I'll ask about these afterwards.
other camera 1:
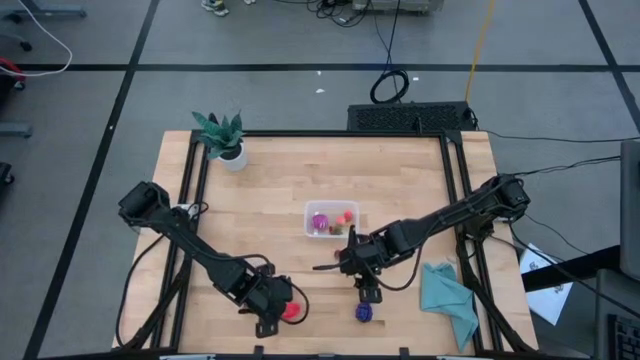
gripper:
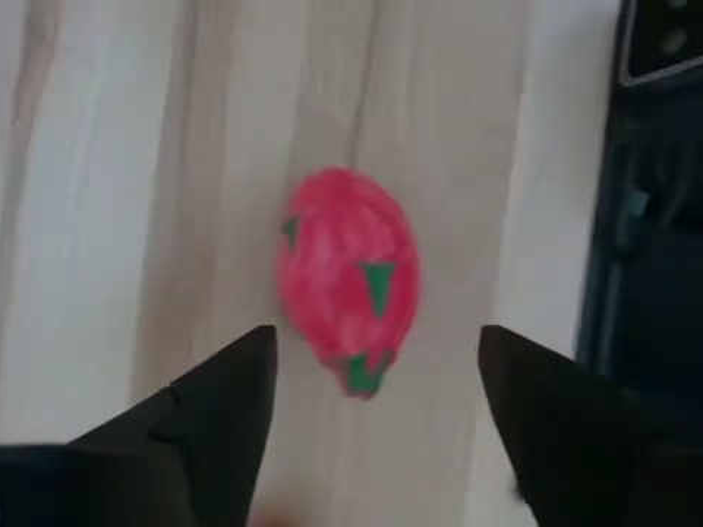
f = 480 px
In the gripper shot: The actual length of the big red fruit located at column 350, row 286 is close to 6.4 cm.
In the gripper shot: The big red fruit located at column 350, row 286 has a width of 4.5 cm.
